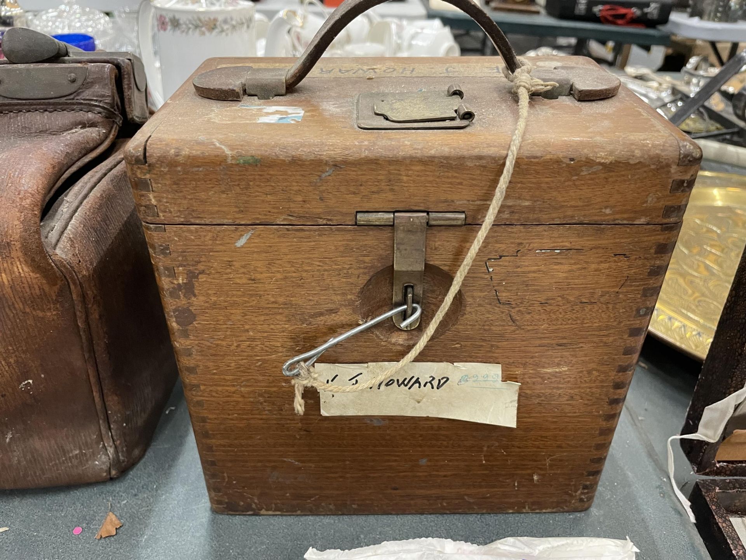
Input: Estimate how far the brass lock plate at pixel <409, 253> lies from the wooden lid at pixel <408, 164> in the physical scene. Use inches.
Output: Roughly 1.8 in.
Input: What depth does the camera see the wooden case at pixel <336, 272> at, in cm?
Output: Roughly 42.4 cm.
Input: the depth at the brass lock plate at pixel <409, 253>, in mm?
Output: Roughly 414 mm.
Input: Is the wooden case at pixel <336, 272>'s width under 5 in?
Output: No.
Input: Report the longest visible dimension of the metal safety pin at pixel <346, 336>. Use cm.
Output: Roughly 7.9 cm.
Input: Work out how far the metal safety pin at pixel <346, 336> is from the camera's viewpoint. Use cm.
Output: Roughly 42.7 cm.
